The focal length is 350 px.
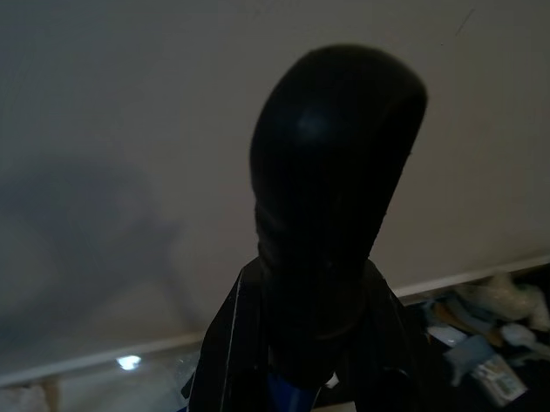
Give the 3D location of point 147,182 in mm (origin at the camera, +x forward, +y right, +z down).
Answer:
(264, -95, -18)

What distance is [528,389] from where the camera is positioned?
589mm

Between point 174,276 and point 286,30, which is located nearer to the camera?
point 286,30

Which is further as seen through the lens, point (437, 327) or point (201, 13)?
point (437, 327)

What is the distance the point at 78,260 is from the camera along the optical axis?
1.083 ft

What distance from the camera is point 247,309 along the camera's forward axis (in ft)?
0.248

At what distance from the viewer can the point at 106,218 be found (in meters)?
0.288

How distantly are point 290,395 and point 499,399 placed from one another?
66.6cm

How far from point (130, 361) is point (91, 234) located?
1.232 feet

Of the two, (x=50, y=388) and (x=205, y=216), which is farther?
(x=50, y=388)

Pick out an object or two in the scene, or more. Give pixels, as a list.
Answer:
- black handle knob [334,172]

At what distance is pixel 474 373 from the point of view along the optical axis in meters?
0.598

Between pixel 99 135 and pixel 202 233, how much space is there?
139 mm

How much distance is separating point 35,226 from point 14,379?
1.421 feet

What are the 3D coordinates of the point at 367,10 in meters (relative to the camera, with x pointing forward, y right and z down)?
(0.190, 0.050, -0.106)

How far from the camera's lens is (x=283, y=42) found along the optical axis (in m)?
0.196

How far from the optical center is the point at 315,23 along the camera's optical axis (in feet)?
0.627

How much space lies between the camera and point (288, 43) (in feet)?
0.646
